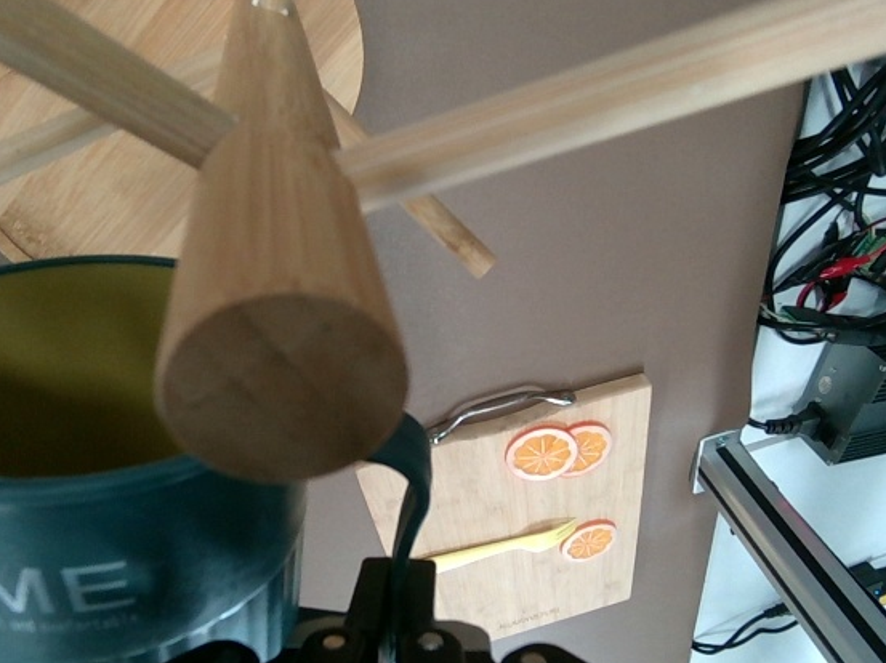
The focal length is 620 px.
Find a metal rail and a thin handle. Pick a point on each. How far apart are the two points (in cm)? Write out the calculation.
Metal rail: pixel (816, 553), depth ~ 47.7 cm
Thin handle: pixel (412, 473), depth ~ 11.9 cm
Offset across the image ~ 32.1 cm
Depth offset = 47.7 - 11.9 = 35.8 cm
Distance = sqrt(offset across the image**2 + depth offset**2) = sqrt(32.1**2 + 35.8**2) = 48.1 cm
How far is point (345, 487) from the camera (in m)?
0.50
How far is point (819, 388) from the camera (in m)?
0.55
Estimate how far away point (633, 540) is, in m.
0.62
